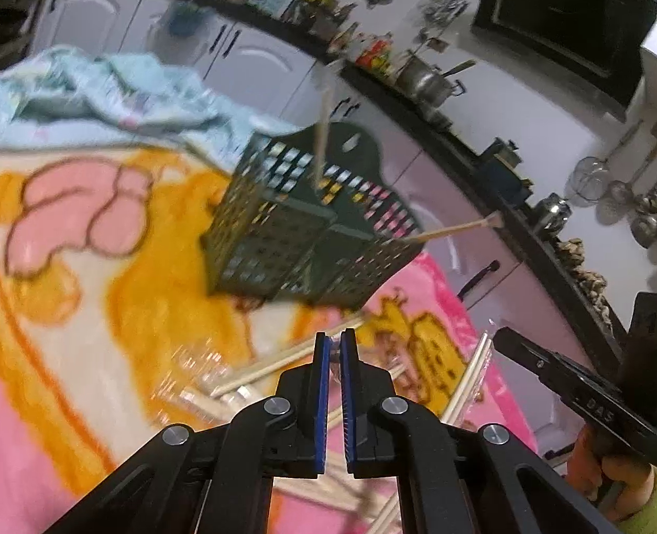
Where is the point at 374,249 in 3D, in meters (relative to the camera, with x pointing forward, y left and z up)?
(0.288, -0.042, 0.016)

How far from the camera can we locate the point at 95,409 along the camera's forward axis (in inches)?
5.58

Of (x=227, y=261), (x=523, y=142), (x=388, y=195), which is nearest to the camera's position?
(x=227, y=261)

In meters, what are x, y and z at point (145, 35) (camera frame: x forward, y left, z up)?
(0.864, 0.717, 0.904)

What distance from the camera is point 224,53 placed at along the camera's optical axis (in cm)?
106.9

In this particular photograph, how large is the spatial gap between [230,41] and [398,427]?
1423 millimetres

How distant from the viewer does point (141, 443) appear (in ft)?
0.483

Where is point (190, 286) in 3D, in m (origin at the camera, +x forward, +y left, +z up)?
(0.251, 0.115, -0.016)

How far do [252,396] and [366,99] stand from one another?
1.010m

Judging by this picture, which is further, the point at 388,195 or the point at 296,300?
the point at 388,195

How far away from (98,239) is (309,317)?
21.0 cm

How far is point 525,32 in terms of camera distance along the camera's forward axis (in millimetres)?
909

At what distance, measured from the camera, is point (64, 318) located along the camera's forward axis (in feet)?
0.534

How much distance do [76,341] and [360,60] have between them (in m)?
1.741

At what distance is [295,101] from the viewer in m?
1.327

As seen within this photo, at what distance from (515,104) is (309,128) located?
1.300 meters

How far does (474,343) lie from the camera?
1.600ft

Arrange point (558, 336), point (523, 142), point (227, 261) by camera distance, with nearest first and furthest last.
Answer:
point (227, 261) < point (558, 336) < point (523, 142)

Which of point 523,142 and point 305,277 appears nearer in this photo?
point 305,277

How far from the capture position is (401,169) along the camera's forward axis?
82.5cm

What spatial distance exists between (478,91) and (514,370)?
1289 millimetres

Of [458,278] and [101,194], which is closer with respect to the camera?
[101,194]

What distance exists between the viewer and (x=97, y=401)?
0.480 feet
